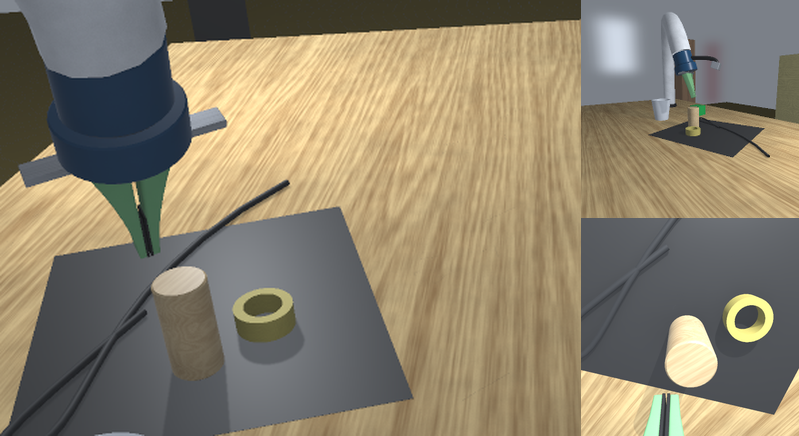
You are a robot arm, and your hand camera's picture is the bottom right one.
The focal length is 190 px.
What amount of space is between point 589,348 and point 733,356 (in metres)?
0.168

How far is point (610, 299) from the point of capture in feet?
0.675

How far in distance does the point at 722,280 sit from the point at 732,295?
0.79 inches

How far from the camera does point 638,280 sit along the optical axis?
7.94 inches

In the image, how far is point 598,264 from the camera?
194 millimetres

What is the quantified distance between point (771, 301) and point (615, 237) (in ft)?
0.576

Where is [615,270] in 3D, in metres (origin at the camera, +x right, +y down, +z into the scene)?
(-0.077, -0.058, 0.197)

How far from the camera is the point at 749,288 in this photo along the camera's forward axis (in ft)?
0.693

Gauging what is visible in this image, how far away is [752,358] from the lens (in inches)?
9.37

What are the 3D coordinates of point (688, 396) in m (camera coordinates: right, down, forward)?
(-0.002, 0.090, 0.250)

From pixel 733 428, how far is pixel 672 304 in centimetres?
19.3

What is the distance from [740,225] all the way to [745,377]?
6.78 inches

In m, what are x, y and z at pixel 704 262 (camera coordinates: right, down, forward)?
(0.015, -0.067, 0.200)

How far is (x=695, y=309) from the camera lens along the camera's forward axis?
21.5 centimetres

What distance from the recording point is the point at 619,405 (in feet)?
0.816

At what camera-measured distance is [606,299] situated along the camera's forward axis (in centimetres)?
20.6

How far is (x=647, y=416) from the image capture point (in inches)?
10.09
